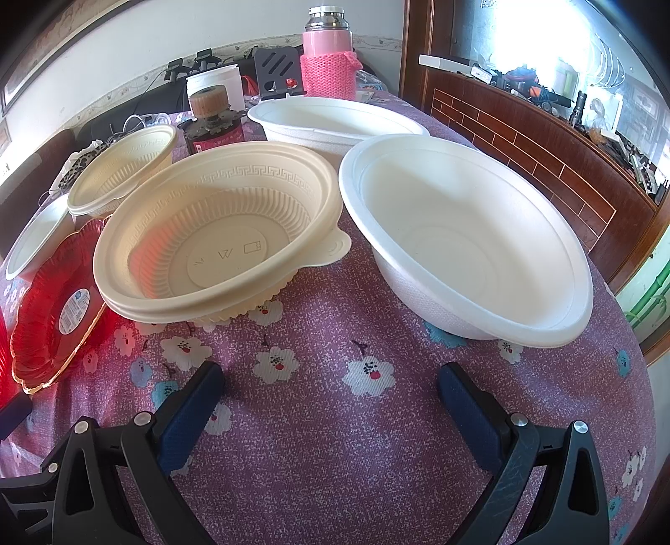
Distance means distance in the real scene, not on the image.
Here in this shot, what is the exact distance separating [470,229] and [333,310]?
0.11 m

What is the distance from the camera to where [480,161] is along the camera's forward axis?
14.0cm

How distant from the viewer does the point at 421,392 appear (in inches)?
4.08

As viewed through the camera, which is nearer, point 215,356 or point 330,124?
point 215,356

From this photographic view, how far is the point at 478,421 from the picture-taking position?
6.5 cm

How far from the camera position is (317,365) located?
0.11m

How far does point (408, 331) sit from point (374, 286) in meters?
0.03

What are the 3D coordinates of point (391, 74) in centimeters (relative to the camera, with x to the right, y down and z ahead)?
(39.4, -140.2, 120.8)

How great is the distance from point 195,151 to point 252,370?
148 mm

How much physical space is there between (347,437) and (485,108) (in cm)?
106.6

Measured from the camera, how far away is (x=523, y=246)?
0.453 feet

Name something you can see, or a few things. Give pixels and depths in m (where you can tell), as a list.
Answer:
- big white foam bowl (465, 239): 0.151 m
- white tub (235, 86): 0.256 m
- cream bowl (218, 235): 0.141 m
- pink flask (329, 63)
- dark jar (216, 130): 0.135 m
- flowered tablecloth (327, 440): 0.092 m

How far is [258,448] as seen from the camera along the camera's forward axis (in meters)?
0.09

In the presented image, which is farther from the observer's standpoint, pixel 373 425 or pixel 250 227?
pixel 250 227

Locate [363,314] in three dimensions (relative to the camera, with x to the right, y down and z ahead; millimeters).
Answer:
(16, 13, 128)

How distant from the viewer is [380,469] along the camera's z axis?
0.08 metres

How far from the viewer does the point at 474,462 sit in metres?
0.08

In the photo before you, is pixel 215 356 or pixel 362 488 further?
pixel 215 356
